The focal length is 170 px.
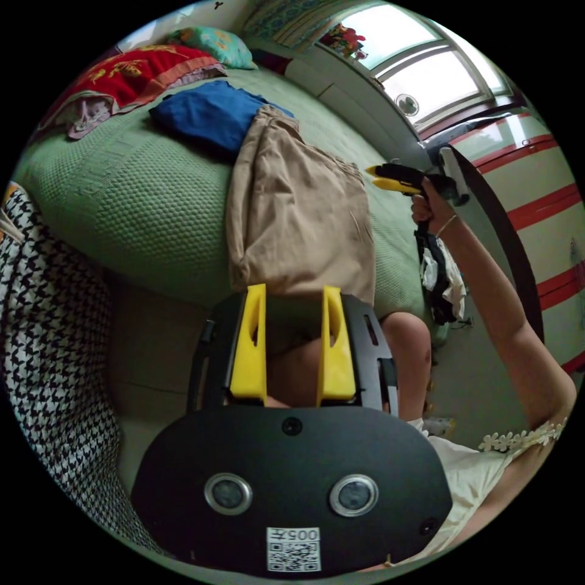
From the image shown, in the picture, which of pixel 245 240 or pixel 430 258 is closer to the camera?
pixel 245 240

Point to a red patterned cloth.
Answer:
(131, 73)

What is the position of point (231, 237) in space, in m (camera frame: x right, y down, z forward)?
(-0.086, -0.081, 0.213)

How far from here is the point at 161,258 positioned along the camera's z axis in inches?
7.57

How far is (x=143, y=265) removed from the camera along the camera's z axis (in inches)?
7.25

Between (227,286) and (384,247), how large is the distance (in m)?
0.487

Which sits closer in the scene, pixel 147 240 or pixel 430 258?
pixel 147 240

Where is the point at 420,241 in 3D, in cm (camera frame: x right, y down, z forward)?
(68.1, -30.5, 75.5)

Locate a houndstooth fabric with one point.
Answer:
(55, 359)

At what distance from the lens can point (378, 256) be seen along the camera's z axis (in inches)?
17.89

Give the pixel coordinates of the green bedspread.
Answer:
(140,195)

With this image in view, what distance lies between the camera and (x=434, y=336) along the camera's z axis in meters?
0.794

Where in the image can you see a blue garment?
[207, 113]

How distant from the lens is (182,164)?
0.189m

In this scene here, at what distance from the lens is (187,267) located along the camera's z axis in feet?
0.709

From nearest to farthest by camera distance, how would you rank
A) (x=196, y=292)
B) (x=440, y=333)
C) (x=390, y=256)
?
(x=196, y=292) < (x=390, y=256) < (x=440, y=333)

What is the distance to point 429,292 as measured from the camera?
1.981ft

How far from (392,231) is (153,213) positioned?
72.4cm

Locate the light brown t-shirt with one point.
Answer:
(298,213)

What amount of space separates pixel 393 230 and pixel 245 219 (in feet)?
2.044

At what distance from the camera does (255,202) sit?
0.746 feet

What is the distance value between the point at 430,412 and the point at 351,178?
5.999ft
